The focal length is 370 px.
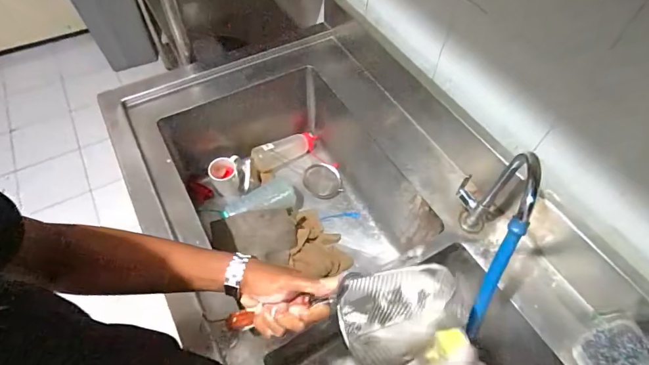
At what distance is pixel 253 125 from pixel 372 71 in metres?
0.420

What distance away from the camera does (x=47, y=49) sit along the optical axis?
208.5 centimetres

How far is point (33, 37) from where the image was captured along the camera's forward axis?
6.805 feet

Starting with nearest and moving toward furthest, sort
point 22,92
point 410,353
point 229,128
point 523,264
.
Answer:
point 410,353
point 523,264
point 229,128
point 22,92

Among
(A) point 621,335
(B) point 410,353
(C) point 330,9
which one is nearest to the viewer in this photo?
(B) point 410,353

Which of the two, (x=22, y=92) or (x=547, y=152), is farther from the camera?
(x=22, y=92)

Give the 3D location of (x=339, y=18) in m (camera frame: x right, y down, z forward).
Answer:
(0.042, -0.467, 1.059)

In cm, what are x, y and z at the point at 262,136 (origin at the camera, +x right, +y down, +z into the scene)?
(-20.5, -15.3, 122.8)

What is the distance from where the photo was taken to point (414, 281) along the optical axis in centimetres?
43.2

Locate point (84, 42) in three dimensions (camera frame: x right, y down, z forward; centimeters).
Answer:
(-136.3, -79.6, 211.2)

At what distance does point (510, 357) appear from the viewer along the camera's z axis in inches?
32.18

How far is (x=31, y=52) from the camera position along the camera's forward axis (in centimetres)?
206.2

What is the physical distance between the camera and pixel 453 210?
0.777m

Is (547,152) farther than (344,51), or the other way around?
(344,51)

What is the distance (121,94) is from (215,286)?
67.6 centimetres

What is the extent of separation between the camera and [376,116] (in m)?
1.071

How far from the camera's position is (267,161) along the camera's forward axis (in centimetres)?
113.8

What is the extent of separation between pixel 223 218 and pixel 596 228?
0.823m

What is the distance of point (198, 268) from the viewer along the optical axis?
1.602ft

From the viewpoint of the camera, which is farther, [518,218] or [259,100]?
[259,100]

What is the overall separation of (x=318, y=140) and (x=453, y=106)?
0.502 metres

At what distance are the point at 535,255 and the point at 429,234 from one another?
0.696ft

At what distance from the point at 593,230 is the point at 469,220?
0.689 feet
